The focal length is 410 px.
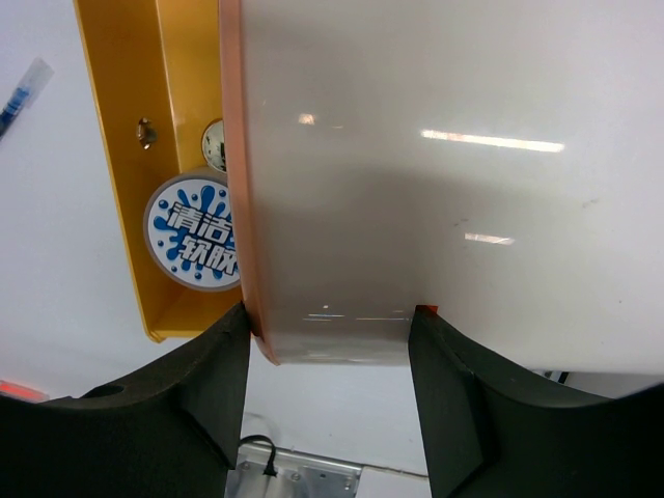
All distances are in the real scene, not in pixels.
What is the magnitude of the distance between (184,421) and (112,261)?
386mm

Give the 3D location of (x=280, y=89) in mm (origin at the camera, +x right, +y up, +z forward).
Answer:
(-15, 41, 101)

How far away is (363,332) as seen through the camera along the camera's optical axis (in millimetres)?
137

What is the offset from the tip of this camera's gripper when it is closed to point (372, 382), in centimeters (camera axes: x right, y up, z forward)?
(3.8, -11.5, 28.5)

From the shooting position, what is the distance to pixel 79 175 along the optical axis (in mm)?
378

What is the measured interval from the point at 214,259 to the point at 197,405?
0.137 meters

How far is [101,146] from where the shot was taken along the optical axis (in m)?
0.367

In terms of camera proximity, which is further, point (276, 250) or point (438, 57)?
point (276, 250)

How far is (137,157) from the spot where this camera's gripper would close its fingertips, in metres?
0.144

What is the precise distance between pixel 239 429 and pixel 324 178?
7.7 centimetres

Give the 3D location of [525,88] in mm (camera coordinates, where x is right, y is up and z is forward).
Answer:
(47, 42, 102)

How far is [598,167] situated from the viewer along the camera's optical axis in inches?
4.36

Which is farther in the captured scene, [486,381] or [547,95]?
[547,95]

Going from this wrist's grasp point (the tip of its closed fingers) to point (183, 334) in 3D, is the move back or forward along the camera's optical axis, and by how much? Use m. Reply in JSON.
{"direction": "forward", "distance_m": 0.079}

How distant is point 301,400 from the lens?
0.450m

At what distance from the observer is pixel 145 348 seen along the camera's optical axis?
0.440 meters

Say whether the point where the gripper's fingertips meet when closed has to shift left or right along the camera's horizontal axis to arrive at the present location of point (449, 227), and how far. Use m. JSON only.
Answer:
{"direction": "right", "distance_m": 0.034}

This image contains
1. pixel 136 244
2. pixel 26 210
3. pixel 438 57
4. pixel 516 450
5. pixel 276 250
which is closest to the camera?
pixel 516 450

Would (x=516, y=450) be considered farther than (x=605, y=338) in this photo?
No

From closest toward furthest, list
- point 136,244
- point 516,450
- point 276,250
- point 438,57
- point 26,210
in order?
point 516,450, point 438,57, point 276,250, point 136,244, point 26,210

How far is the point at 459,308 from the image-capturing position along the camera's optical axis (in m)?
0.131

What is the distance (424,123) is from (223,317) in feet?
0.272

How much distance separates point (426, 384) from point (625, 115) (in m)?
0.090

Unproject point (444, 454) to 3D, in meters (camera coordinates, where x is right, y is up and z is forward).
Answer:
(0.026, -0.050, 0.101)

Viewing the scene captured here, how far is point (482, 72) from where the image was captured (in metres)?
0.100

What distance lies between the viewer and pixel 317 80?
10.1 centimetres

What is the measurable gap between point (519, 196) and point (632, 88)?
0.037 meters
